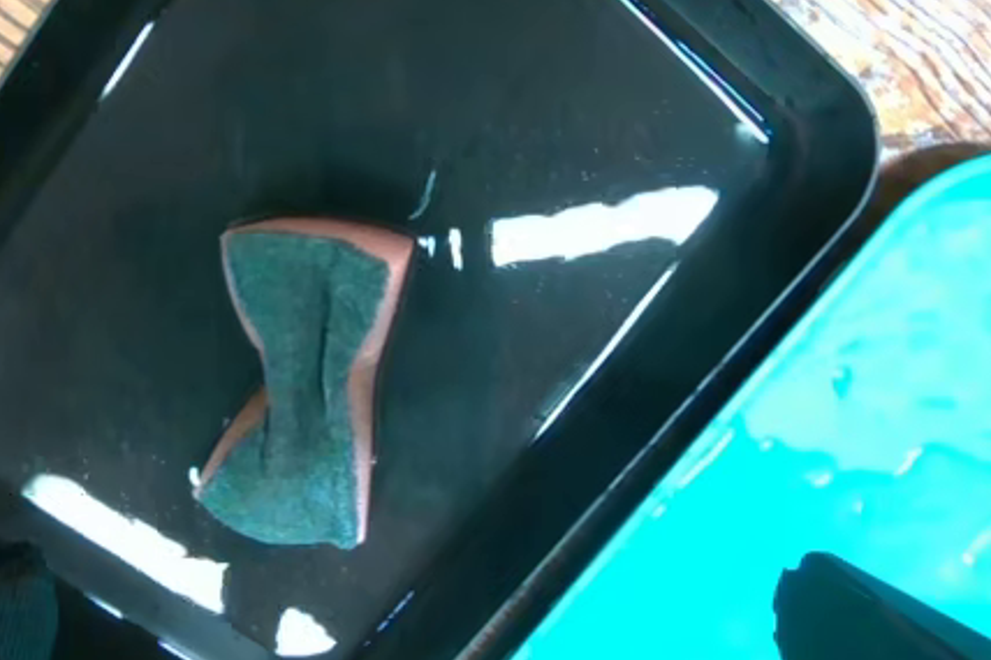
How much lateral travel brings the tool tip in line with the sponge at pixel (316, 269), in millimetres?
27 millimetres left
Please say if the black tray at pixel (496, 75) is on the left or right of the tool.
Right
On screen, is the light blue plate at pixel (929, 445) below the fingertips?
No
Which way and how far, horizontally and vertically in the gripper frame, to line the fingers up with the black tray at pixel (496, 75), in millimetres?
23 millimetres right / 40 millimetres up
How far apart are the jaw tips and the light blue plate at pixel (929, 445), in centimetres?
23.5 centimetres
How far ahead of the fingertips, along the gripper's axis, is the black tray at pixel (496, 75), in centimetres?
15.8 centimetres
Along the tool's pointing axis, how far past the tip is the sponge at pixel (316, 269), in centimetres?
11.2 centimetres
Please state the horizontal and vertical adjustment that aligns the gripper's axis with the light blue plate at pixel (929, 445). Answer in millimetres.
173 millimetres right / 77 millimetres down
